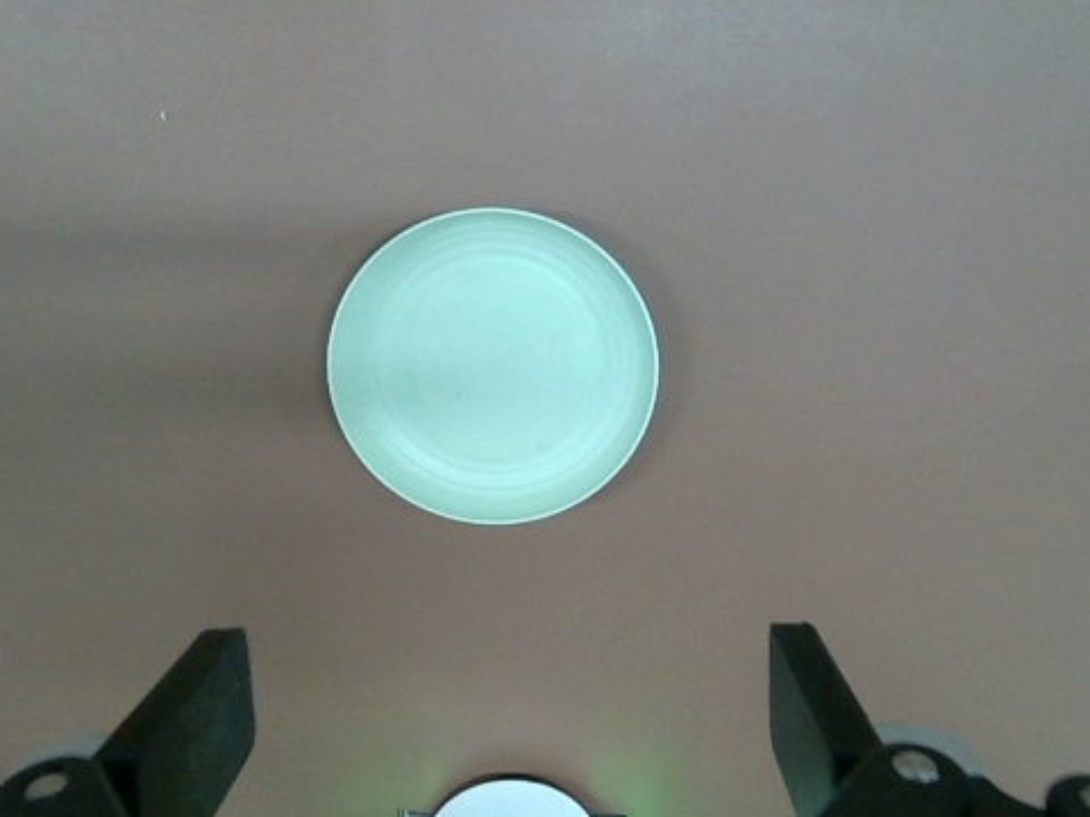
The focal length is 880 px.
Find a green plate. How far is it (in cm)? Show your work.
Pixel: (493, 366)
Endpoints: (325, 367), (659, 367)
Apparent span = 659 - 325 = 334 px
Physical span ~ 22.7 cm
Distance from the camera = focal length * physical span / apparent span = 880 * 22.7 / 334 = 59.8 cm
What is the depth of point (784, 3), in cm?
56.1
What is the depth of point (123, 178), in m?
0.584
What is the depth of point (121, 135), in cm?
57.7
